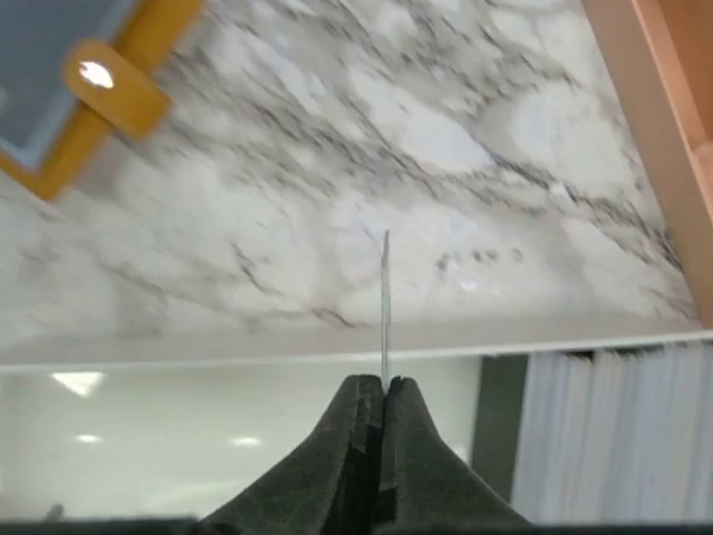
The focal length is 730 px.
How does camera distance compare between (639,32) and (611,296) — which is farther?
(611,296)

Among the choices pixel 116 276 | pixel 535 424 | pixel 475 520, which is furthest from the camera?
pixel 116 276

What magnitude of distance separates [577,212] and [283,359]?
16.5 cm

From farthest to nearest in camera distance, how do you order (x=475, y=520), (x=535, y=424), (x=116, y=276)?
(x=116, y=276)
(x=535, y=424)
(x=475, y=520)

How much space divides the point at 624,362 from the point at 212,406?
0.180 m

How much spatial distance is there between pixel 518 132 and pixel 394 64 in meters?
0.066

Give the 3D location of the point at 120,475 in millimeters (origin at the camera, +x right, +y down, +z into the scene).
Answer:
(-104, 93, 329)

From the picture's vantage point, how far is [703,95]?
12.66 inches

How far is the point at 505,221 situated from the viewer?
1.122 feet

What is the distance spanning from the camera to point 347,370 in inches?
13.14

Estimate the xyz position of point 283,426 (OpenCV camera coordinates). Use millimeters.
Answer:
(-33, 72, 333)

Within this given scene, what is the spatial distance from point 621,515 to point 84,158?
0.853 ft

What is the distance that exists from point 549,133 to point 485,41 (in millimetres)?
52

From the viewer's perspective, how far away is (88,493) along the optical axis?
32.8 centimetres

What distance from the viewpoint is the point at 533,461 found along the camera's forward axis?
28.8 centimetres

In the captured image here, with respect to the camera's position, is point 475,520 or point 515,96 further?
point 515,96

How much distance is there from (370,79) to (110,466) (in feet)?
0.683

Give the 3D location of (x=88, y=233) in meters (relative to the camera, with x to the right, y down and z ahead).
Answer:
(-0.116, -0.015, 0.327)

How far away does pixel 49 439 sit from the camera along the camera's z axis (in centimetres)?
32.6

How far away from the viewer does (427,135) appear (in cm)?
33.7

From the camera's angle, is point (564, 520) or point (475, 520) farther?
point (564, 520)

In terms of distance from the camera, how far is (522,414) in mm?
287

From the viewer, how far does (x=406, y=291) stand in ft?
1.114
